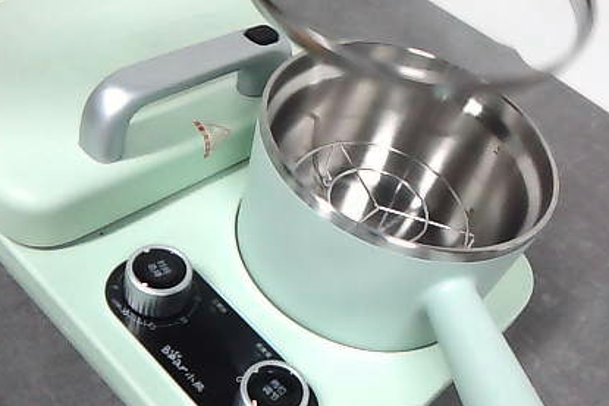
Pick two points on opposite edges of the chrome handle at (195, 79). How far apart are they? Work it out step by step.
Real size ~ 12.7 cm
Edge pixels: (79, 133), (282, 39)
Size in pixels = sqrt((282 - 79)**2 + (133 - 39)**2) = 224 px
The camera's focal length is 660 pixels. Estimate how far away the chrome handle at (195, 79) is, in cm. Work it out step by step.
Depth = focal length * real size / size in pixels = 660 * 12.7 / 224 = 37.4 cm
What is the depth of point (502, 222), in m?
0.352
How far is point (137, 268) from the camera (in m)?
0.331
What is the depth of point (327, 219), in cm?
29.6
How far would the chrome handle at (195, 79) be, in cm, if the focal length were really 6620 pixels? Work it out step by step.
Depth = focal length * real size / size in pixels = 6620 * 12.7 / 224 = 375.3 cm
